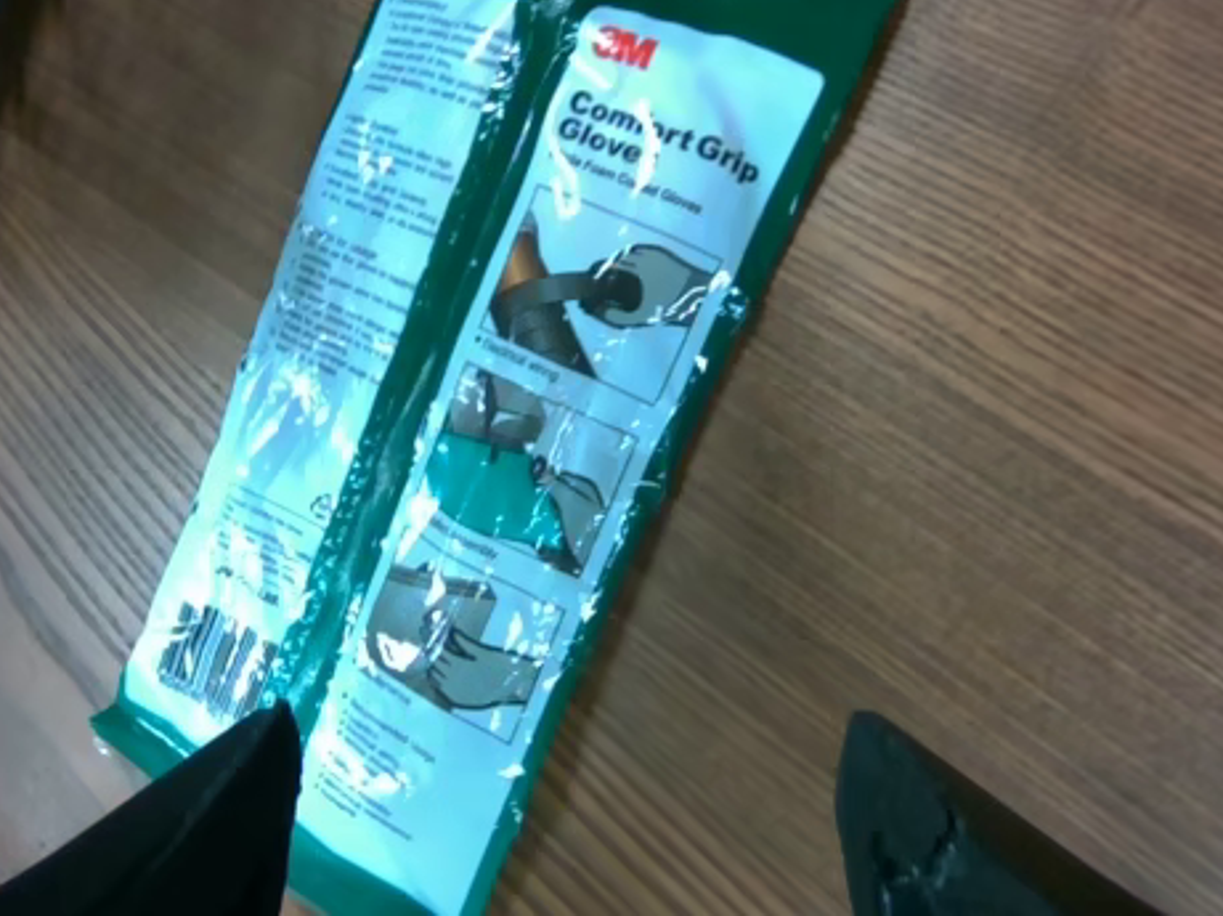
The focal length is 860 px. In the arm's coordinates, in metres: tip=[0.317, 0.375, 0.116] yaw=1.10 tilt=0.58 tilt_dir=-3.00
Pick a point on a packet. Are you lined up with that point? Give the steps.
Packet: at (590, 107)
Going straight down, the gripper lands at: (749, 596)
Offset right in the image ~ -0.035 m
Offset up in the image ~ 0.120 m
Image right, in the arm's axes = (cos(yaw), sin(yaw)) = (cos(1.10), sin(1.10)) = (0.454, 0.891)
Image up, in the arm's axes = (-sin(yaw), cos(yaw)) = (-0.891, 0.454)
Move = offset right * image right + offset up * image up = -0.035 * (0.454, 0.891) + 0.120 * (-0.891, 0.454) = (-0.123, 0.023) m
Target = tip + move = (0.317, 0.375) + (-0.123, 0.023) = (0.194, 0.398) m
Length of the move = sqrt((-0.123)**2 + 0.023**2) = 0.125 m
Lined up (within 0.02 m)? 0.125 >= 0.02, so no
